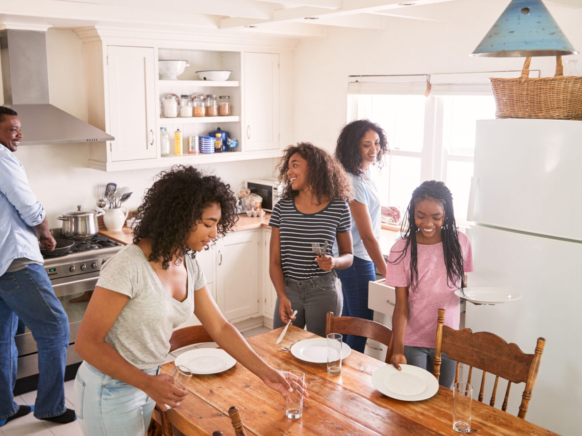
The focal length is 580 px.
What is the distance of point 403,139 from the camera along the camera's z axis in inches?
163

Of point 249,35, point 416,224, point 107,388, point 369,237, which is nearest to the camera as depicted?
point 107,388

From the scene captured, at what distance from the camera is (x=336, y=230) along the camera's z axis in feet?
8.96

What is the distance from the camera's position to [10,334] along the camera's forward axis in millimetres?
3149

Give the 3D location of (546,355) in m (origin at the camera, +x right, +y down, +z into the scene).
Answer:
(1.16, 0.62, 2.66)

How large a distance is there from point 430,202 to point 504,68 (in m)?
1.43

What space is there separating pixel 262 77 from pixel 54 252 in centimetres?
207

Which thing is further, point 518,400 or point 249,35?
point 249,35

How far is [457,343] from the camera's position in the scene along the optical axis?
7.28 feet

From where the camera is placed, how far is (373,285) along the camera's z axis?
3052 mm

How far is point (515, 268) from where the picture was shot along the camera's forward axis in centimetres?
272

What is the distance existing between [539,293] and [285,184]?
1.31 metres

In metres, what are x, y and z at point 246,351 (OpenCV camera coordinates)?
(-0.15, 0.46, 1.96)

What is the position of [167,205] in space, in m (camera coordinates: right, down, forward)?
(-0.37, -0.04, 1.70)

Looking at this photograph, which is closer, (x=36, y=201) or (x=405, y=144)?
(x=36, y=201)

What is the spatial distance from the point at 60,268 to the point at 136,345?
191 cm

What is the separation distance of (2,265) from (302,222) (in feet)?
5.20

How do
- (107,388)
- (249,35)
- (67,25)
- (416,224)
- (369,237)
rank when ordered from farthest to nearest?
(249,35) → (67,25) → (369,237) → (416,224) → (107,388)

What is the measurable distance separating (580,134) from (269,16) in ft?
5.99

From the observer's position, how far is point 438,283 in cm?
237

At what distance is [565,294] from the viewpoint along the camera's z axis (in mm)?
2583

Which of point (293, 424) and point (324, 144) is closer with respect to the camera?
point (293, 424)

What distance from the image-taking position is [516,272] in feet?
8.92
